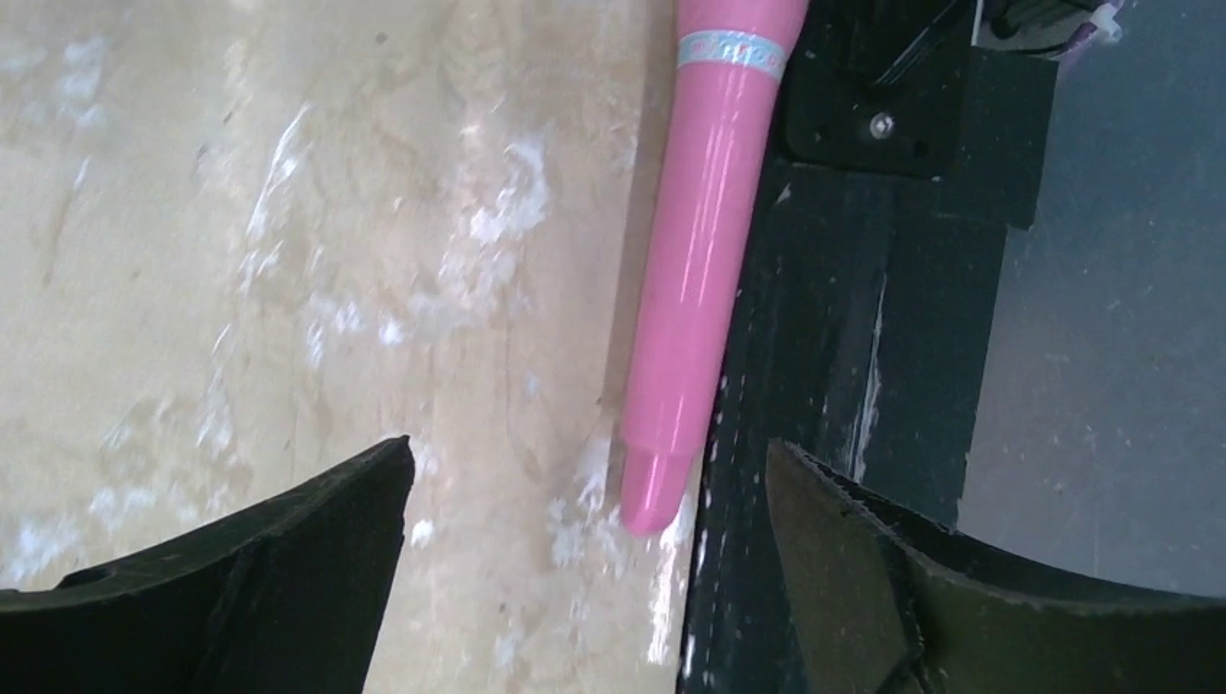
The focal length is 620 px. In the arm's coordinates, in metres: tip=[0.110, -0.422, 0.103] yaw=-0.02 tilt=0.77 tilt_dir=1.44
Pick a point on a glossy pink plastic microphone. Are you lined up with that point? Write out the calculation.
Glossy pink plastic microphone: pixel (738, 35)
Spot straight below the gripper: (573, 397)
Error right in the picture: about 0.050 m
Error up in the picture: about 0.120 m
Picture right, in the arm's axes = (cos(yaw), sin(yaw)) = (cos(-0.02), sin(-0.02)) = (1.000, -0.020)
Picture up, in the arm's axes = (-sin(yaw), cos(yaw)) = (0.020, 1.000)
Move = error right * picture right + error up * picture up = 0.050 * (1.000, -0.020) + 0.120 * (0.020, 1.000) = (0.052, 0.119) m
Target = tip + move = (0.110, -0.422) + (0.052, 0.119) = (0.162, -0.303) m
Distance to move = sqrt(0.052^2 + 0.119^2) = 0.130 m
Lined up (within 0.02 m)? 0.130 >= 0.02, so no
